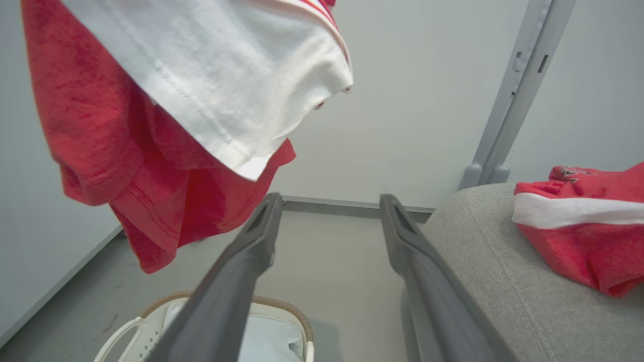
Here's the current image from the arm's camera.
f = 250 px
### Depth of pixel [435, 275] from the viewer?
69 millimetres

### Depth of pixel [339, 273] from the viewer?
641 millimetres

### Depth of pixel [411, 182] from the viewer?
699 millimetres

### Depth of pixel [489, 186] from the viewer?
393 millimetres

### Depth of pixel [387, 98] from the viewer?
582 millimetres

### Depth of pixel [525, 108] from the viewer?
551 millimetres

